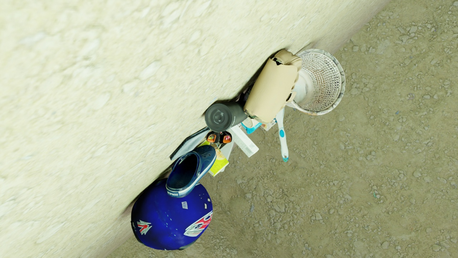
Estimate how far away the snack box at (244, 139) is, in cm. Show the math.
Opposite edges: (231, 128), (254, 154)
True span across the view ~ 12.2 cm
Span in pixels = sqrt((254 - 231)**2 + (154 - 128)**2) = 35 px
Focal length ~ 330 px
Distance = focal length * true span / span in pixels = 330 * 12.2 / 35 = 115.0 cm
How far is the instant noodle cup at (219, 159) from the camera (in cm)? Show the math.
Opposite edges: (201, 143), (221, 171)
True span across the view ~ 13.1 cm
Span in pixels = sqrt((221 - 201)**2 + (171 - 143)**2) = 34 px
Distance = focal length * true span / span in pixels = 330 * 13.1 / 34 = 127.1 cm
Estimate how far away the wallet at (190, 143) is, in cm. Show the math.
Opposite edges: (169, 157), (210, 130)
True span across the view ~ 14.1 cm
Span in pixels = sqrt((210 - 169)**2 + (157 - 130)**2) = 49 px
Distance = focal length * true span / span in pixels = 330 * 14.1 / 49 = 95.0 cm
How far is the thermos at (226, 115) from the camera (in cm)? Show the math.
Opposite edges: (204, 116), (247, 116)
True span across the view ~ 11.5 cm
Span in pixels = 247 - 204 = 43 px
Distance = focal length * true span / span in pixels = 330 * 11.5 / 43 = 88.3 cm
